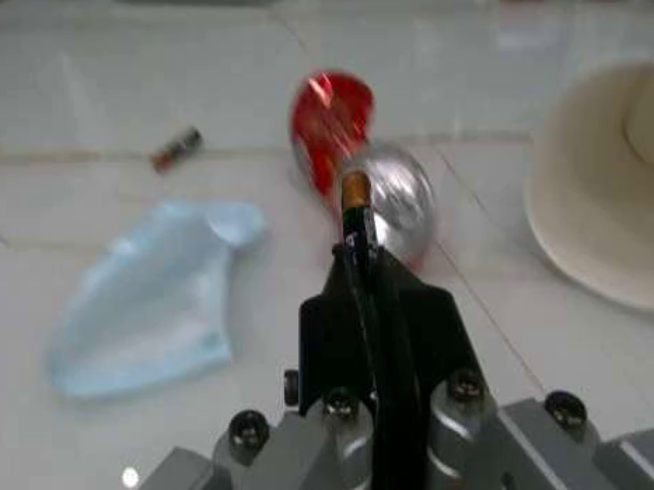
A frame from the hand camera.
[request] How far away does pixel [502, 445] sit from the point where this was shot? Round it. Don't use digits.
[reply] Eight centimetres.
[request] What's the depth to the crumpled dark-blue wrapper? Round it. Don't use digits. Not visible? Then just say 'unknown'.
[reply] unknown
